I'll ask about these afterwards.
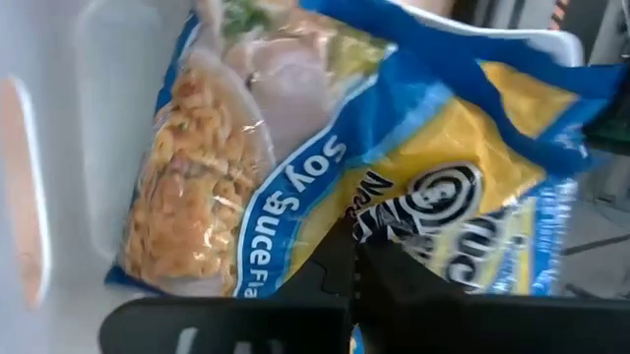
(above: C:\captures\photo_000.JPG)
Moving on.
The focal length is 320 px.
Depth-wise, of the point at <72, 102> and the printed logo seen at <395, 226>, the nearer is the printed logo seen at <395, 226>.
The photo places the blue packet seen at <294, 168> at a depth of 107 millimeters.
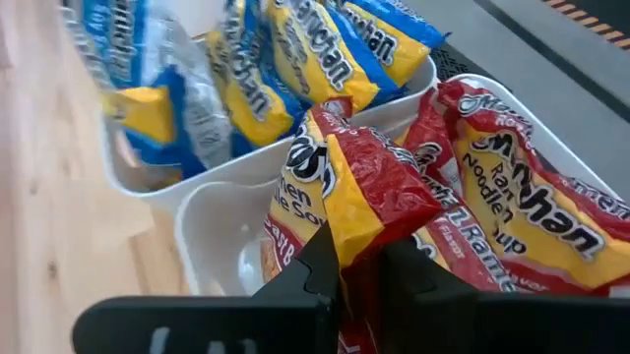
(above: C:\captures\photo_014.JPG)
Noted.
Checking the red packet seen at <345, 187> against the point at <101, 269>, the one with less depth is the red packet seen at <345, 187>.
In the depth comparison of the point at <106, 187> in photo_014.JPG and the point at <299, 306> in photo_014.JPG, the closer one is the point at <299, 306> in photo_014.JPG.
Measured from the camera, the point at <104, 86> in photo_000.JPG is 123 millimeters away.
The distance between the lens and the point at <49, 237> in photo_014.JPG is 236 millimeters.
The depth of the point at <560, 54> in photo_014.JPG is 1494 millimeters.
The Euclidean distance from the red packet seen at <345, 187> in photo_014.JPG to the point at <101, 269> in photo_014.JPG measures 221 millimeters.
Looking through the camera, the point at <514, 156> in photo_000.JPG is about 107 millimeters away.
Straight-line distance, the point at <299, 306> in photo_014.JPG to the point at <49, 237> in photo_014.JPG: 286 millimeters.
